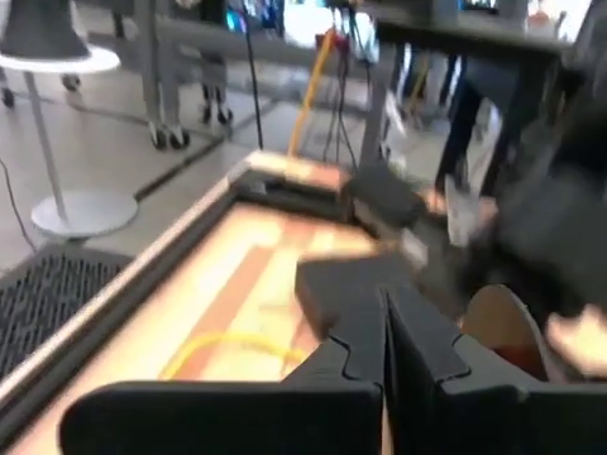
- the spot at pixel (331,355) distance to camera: 2.5 in
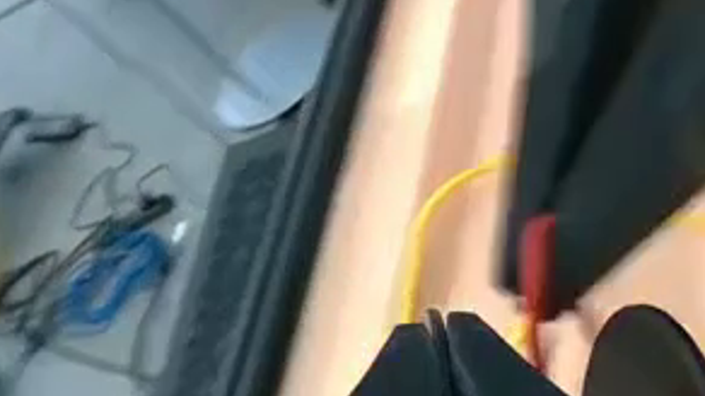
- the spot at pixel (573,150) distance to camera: 4.9 in
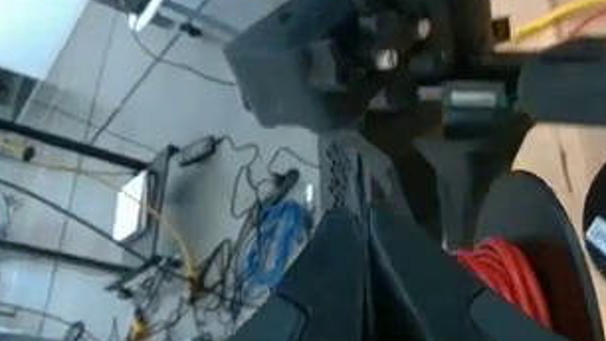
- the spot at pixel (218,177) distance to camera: 101.5 in
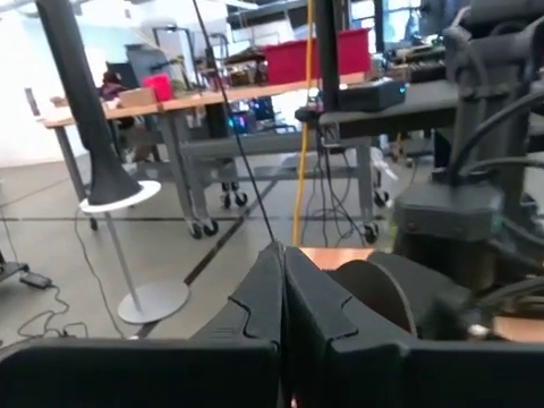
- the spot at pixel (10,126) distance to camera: 194.2 in
